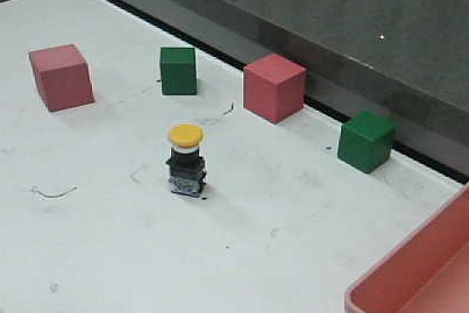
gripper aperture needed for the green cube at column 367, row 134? 6.9 centimeters
